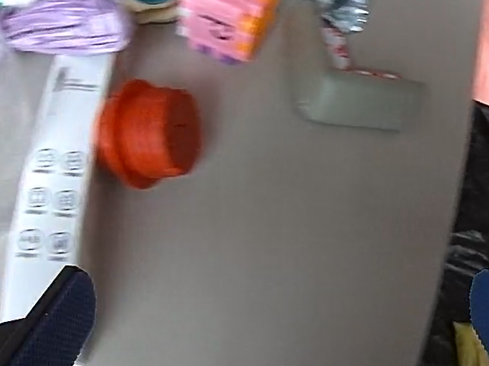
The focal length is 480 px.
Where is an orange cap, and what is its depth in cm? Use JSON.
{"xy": [152, 131], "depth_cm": 17.1}
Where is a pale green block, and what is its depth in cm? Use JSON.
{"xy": [357, 104], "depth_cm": 22.3}
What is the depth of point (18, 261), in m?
0.147
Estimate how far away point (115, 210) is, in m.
0.193
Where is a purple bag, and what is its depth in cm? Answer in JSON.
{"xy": [36, 31], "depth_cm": 18.8}
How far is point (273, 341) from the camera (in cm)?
18.1
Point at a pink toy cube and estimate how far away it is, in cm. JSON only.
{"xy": [229, 8], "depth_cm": 21.5}
